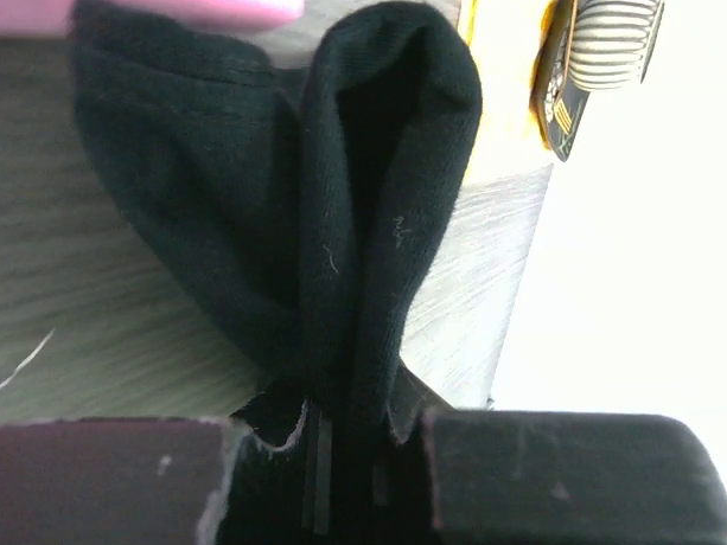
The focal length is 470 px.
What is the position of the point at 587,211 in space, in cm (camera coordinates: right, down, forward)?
(33.4, -9.1, 69.4)

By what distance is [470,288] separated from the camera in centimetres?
52.4

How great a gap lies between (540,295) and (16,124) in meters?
0.74

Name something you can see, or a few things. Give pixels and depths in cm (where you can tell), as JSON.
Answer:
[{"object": "black t-shirt", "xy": [358, 203], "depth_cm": 10.9}, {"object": "pink t-shirt", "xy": [180, 2]}]

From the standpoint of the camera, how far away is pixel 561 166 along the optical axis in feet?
2.31

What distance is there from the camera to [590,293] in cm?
71.1

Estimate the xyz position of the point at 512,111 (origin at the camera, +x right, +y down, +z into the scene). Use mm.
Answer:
(134, -144, 418)

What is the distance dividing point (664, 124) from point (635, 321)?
0.911 ft

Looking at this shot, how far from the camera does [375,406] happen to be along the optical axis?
8.2 centimetres

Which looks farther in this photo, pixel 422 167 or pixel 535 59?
pixel 535 59

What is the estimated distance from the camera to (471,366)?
64.5cm

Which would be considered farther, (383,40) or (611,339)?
(611,339)

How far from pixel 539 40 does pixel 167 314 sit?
1.327 feet

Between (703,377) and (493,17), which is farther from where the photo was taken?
(703,377)

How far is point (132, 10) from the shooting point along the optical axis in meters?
0.13

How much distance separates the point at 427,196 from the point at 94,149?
10.7 centimetres

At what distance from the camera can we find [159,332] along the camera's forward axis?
7.51 inches

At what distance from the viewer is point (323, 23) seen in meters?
0.21
